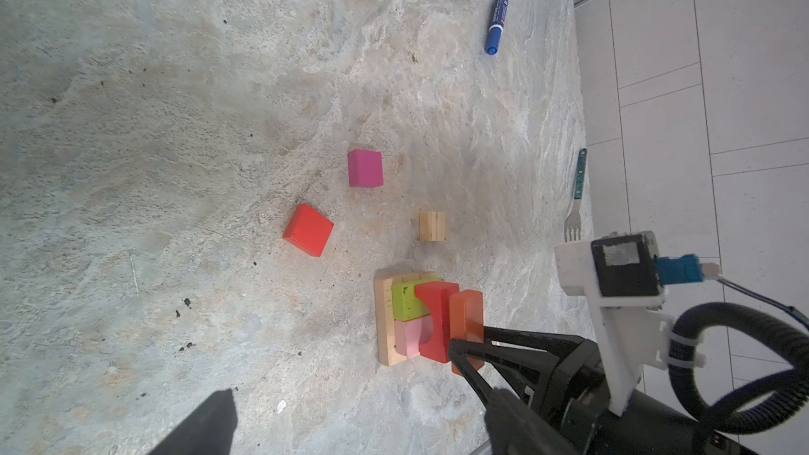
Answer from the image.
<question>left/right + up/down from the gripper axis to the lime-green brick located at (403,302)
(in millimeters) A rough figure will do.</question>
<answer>Aligning the claw with the lime-green brick located at (403,302) in the gripper's frame takes 41 mm right and 104 mm down.</answer>
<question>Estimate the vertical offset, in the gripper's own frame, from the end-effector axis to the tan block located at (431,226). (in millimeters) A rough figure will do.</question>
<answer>For the arm to point straight at the tan block located at (431,226), its up/down shift in the gripper's own frame is 69 mm down.</answer>
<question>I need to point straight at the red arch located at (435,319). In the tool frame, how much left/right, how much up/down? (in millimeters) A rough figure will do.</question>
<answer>To line the gripper up with the red arch located at (435,319) in its own frame, it should move 68 mm right and 108 mm down.</answer>
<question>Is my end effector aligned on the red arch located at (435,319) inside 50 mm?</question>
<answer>nope</answer>
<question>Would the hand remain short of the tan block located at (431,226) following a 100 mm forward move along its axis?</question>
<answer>yep</answer>
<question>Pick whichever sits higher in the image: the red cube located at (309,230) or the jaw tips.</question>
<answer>The red cube located at (309,230) is higher in the image.</answer>
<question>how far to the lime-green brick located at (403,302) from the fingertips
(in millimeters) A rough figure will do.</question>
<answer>It measures 202 mm.</answer>
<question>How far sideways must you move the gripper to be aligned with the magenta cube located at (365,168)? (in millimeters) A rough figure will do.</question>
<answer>7 mm right or so.</answer>
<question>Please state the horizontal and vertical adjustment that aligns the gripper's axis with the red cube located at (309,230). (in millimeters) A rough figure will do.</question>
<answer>The sideways and vertical offset from the gripper's axis to the red cube located at (309,230) is 39 mm left and 31 mm down.</answer>
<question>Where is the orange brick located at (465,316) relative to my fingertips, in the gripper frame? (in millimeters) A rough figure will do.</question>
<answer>Measured from the fingertips in the gripper's frame, the orange brick located at (465,316) lies 87 mm right, 92 mm down and 137 mm forward.</answer>
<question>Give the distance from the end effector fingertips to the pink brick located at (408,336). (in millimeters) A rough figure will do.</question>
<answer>Around 207 mm to the pink brick located at (408,336).</answer>
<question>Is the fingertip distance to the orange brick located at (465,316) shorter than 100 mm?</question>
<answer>nope</answer>
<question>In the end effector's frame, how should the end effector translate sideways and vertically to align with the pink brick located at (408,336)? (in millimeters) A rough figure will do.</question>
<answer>To line the gripper up with the pink brick located at (408,336) in its own frame, it should move 45 mm right and 129 mm down.</answer>
